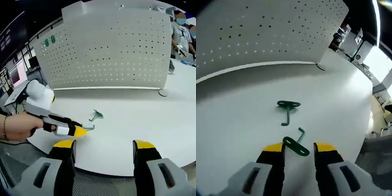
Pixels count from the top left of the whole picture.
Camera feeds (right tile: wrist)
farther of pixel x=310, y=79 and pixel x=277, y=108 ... Pixel x=310, y=79
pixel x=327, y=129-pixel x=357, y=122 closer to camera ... Pixel x=327, y=129
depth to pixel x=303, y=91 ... 22.1 cm
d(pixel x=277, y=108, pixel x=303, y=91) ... 8.6 cm
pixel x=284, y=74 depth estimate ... 24.8 cm
